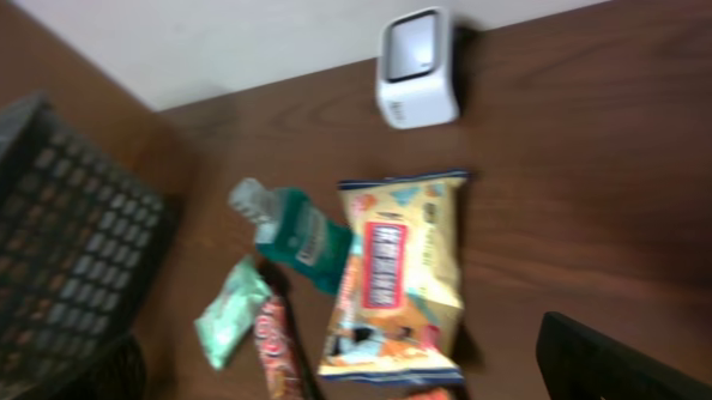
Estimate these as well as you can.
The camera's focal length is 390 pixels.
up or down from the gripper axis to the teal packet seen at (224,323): Down.
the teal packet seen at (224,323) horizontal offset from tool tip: Left: 129 millimetres.
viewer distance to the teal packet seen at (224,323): 474 millimetres.
